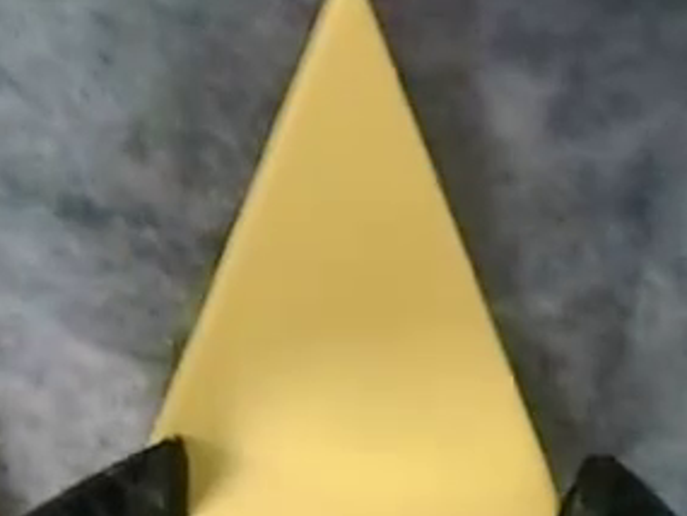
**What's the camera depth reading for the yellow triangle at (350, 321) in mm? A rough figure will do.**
110 millimetres

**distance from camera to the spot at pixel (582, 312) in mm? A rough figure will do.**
117 millimetres

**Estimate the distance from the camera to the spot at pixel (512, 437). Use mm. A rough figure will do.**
117 millimetres

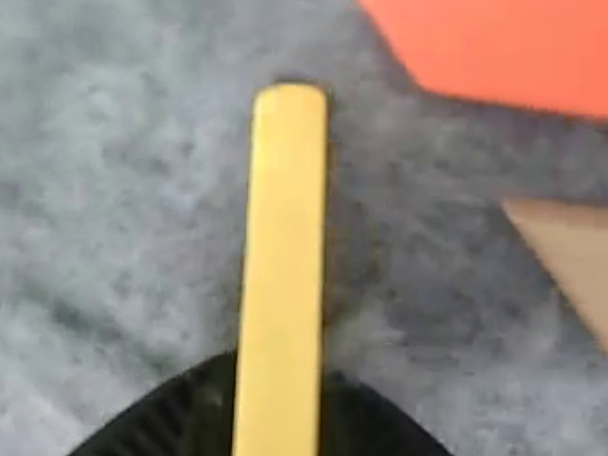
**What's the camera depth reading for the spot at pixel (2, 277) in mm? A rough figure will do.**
115 millimetres

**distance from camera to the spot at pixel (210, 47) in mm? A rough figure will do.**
99 millimetres

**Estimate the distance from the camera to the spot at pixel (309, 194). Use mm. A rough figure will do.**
96 millimetres

